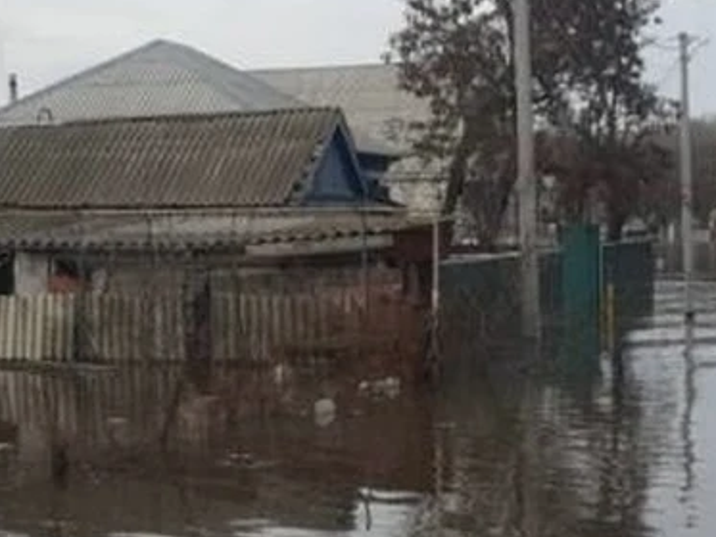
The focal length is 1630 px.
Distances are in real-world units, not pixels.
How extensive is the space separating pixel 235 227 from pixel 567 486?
14.5 m

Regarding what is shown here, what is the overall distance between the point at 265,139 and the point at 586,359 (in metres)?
10.4

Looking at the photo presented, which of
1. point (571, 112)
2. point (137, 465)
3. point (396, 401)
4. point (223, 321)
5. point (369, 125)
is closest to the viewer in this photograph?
point (137, 465)

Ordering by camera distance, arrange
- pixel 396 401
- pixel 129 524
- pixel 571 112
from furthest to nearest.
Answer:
pixel 571 112 → pixel 396 401 → pixel 129 524

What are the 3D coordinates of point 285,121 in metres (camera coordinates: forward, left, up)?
(32.68, 1.46, 2.94)

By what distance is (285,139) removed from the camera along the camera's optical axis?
3215cm

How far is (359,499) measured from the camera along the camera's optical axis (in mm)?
12637

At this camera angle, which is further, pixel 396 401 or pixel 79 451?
pixel 396 401

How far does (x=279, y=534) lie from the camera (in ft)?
37.1

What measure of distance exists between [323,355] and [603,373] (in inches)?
154

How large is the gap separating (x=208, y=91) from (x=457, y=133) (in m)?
7.90

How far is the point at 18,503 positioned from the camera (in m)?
12.6

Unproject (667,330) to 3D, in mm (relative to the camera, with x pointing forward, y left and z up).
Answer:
(30203, -5752, -1160)

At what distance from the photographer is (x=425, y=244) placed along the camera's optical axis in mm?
24137

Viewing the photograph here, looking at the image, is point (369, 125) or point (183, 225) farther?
point (369, 125)

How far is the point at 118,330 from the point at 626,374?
25.8ft

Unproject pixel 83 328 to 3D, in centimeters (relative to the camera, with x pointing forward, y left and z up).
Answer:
(2514, 421, -93)

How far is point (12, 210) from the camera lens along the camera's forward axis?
32.5 m

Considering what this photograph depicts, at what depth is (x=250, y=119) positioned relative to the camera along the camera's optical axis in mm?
33291

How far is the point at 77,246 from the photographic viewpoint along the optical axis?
86.2 feet

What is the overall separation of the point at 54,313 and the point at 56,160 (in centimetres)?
993

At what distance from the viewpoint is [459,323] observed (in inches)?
970

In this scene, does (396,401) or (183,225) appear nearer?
(396,401)
